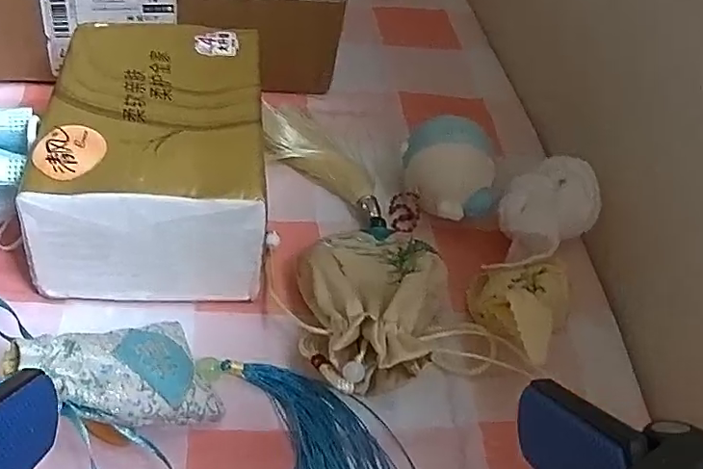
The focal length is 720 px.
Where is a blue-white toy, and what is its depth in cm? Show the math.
Position in the image: (450, 161)
Endpoints: (449, 115), (449, 220)
Size in the image = 220 - 115 = 105 px
True size ≈ 5.1 cm
Depth = focal length × true size / size in the image = 720 × 5.1 / 105 = 35.0 cm
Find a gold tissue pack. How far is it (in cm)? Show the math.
Position in the image: (151, 170)
Endpoints: (27, 162), (265, 162)
Size in the image = 265 - 27 = 238 px
True size ≈ 9.3 cm
Depth = focal length × true size / size in the image = 720 × 9.3 / 238 = 28.1 cm
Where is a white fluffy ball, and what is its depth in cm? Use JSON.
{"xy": [551, 195], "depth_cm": 32.7}
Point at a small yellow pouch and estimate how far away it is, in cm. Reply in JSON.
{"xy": [522, 305], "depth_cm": 26.3}
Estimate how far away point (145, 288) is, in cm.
29.0
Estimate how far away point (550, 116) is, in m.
0.40
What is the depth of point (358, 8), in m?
0.51
